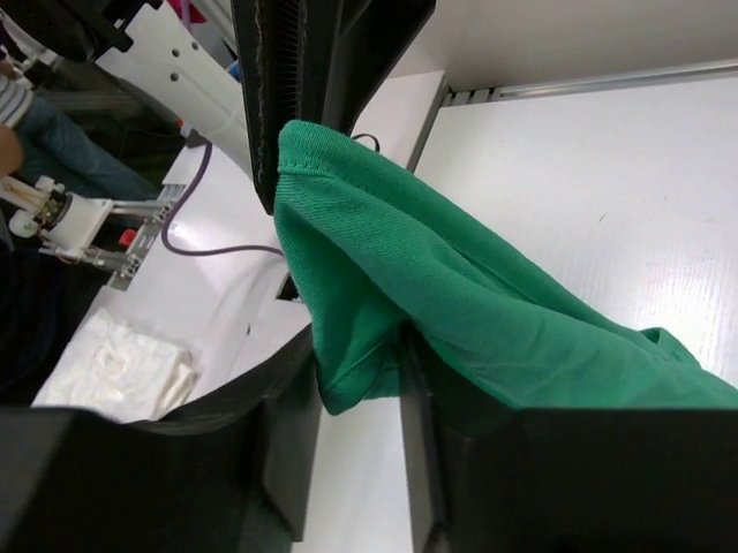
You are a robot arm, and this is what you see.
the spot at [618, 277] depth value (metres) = 0.423
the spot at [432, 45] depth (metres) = 0.647
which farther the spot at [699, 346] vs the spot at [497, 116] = spot at [497, 116]
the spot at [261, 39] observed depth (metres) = 0.088
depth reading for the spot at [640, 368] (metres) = 0.143
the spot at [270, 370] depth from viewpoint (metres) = 0.099
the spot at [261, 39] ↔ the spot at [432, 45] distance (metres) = 0.634
